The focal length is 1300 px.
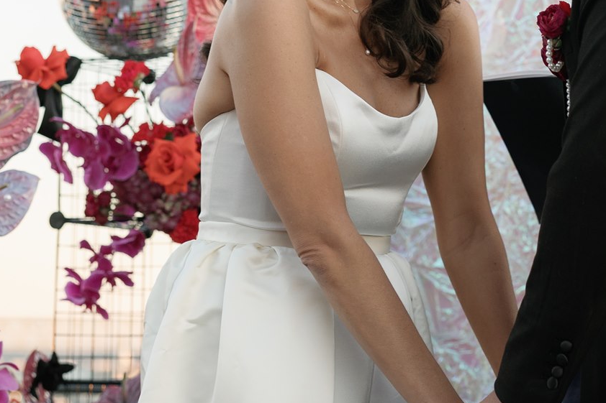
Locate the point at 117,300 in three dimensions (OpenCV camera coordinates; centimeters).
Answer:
(-52, 28, 385)

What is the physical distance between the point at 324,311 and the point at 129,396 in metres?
1.56

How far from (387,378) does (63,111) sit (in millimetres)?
1721

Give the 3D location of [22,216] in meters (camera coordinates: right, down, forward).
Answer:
(-0.66, 0.03, 3.24)

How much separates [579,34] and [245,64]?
1.87 ft

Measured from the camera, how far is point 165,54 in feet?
12.5

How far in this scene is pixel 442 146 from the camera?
92.2 inches

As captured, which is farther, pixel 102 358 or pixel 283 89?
pixel 102 358

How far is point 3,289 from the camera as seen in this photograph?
15.7 feet

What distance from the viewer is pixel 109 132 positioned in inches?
134

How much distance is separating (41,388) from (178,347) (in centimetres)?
165

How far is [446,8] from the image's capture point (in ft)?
7.69

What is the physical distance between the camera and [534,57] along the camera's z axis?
4.05 m

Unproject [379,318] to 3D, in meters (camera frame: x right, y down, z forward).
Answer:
(0.12, 0.18, 2.02)

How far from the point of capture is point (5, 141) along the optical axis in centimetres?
335

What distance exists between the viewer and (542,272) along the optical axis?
163 centimetres

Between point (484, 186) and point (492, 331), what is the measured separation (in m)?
0.26

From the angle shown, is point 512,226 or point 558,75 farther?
point 512,226

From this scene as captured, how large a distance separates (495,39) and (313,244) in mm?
2248

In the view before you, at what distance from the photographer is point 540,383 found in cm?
168
